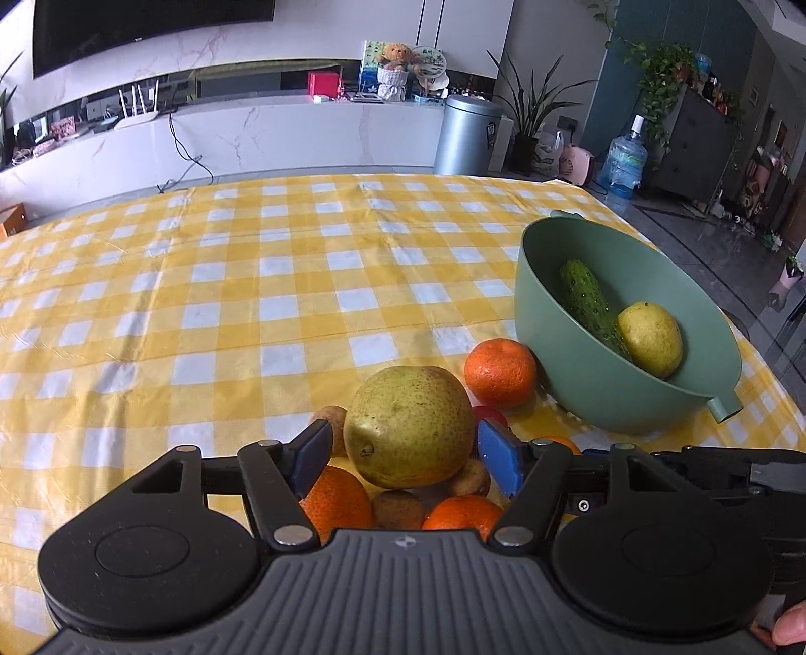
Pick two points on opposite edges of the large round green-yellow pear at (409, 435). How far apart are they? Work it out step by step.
Physical span ≈ 5.5 cm
Edges: (409, 366), (409, 487)
Span in pixels = 487 − 366 = 121 px
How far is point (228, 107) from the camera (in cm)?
121.7
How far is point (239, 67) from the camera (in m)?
1.27
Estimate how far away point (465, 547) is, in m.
0.06
